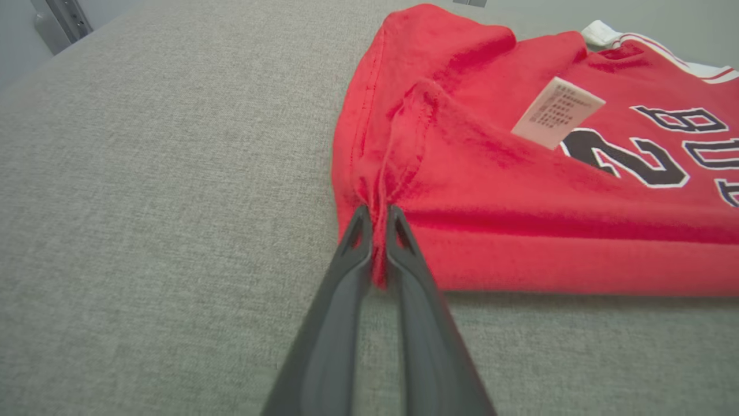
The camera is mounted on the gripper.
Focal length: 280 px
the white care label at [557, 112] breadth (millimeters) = 33
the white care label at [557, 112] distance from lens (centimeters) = 13.4
